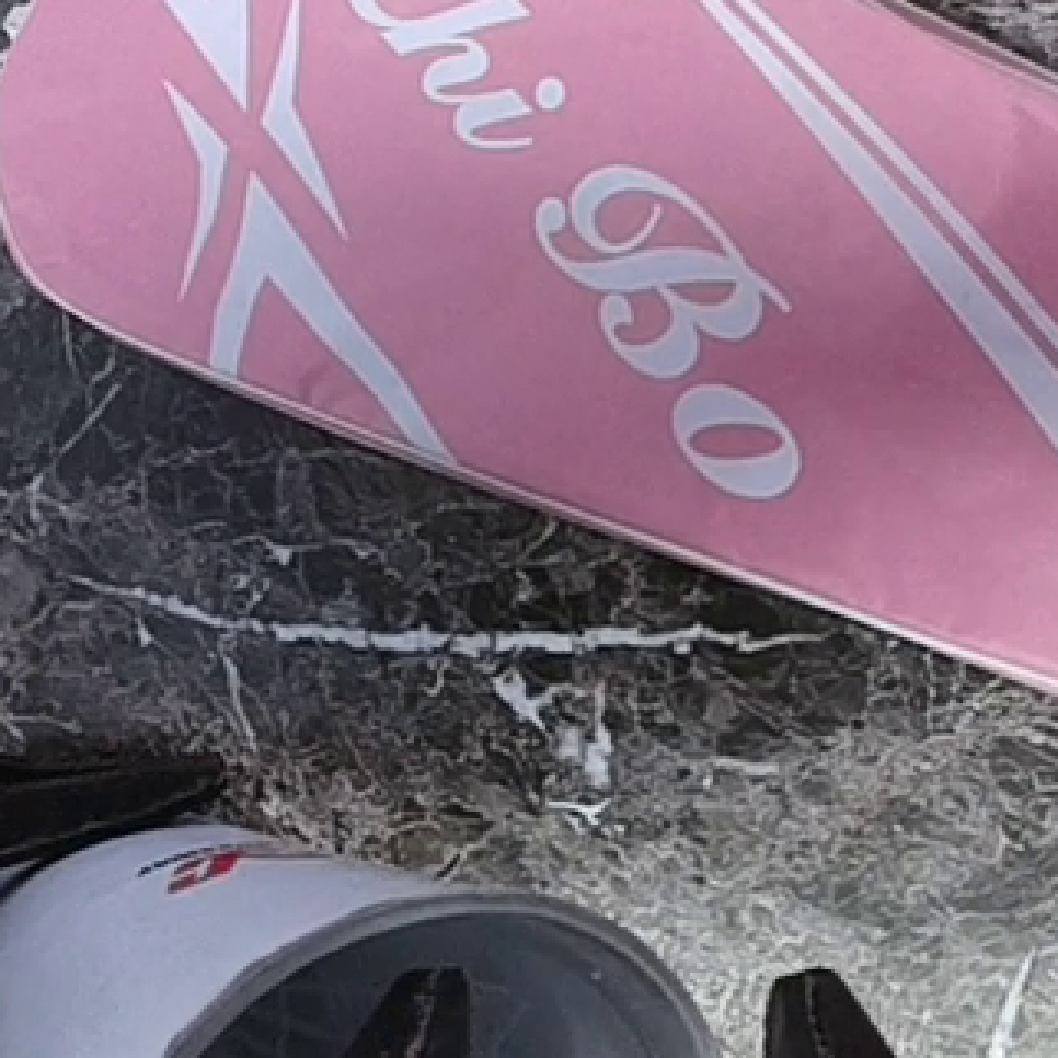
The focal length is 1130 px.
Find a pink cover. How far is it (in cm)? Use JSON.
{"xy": [438, 142], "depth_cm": 34.1}
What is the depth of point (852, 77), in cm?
27.4
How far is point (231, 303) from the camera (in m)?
0.358
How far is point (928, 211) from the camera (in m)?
0.262
